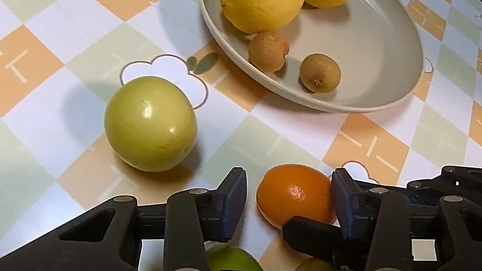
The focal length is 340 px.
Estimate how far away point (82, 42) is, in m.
0.20
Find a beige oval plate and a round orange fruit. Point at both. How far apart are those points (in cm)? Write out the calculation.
Beige oval plate: pixel (387, 43), depth ≈ 30.4 cm
Round orange fruit: pixel (295, 194), depth ≈ 15.9 cm
Gap in the image plane ≈ 13.1 cm
Depth gap = 30.4 − 15.9 = 14.5 cm
Distance = √(gap in the image plane² + depth gap²) = √(13.1² + 14.5²) = 19.5 cm
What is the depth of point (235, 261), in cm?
12.8
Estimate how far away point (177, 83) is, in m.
0.21
